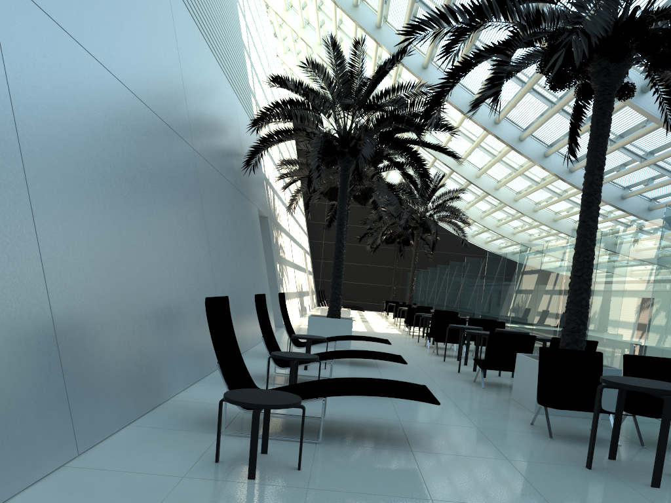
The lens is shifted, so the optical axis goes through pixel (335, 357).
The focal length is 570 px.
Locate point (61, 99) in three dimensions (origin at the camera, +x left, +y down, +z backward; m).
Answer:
(2.13, -2.01, -4.45)

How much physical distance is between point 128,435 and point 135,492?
1.25 meters

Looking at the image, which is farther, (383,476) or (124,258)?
(124,258)

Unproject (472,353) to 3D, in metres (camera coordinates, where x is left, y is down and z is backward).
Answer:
(-3.42, -0.11, -14.31)

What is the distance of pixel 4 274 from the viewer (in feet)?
11.1

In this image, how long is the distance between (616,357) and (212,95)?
8.41 meters

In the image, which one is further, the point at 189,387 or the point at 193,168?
the point at 193,168

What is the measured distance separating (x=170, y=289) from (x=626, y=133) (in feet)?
45.5

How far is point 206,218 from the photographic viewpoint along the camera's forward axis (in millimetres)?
8868

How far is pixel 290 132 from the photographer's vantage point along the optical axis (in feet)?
41.1

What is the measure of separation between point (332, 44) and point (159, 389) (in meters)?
8.73

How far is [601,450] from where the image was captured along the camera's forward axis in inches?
216

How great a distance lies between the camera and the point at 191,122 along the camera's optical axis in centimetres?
865

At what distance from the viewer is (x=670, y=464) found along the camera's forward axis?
5.20 metres

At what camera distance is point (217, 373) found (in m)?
7.94

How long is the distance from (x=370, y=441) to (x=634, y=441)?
3.00m

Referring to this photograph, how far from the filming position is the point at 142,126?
6.33m

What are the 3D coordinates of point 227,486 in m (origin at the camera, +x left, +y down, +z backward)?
(0.70, 0.83, -3.66)

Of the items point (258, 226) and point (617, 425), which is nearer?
point (617, 425)

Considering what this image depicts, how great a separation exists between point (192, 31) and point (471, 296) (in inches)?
450

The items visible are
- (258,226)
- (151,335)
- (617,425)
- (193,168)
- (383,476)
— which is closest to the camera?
(383,476)

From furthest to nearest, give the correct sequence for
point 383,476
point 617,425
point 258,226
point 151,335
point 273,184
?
1. point 273,184
2. point 258,226
3. point 151,335
4. point 617,425
5. point 383,476

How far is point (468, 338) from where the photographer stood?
11.5m
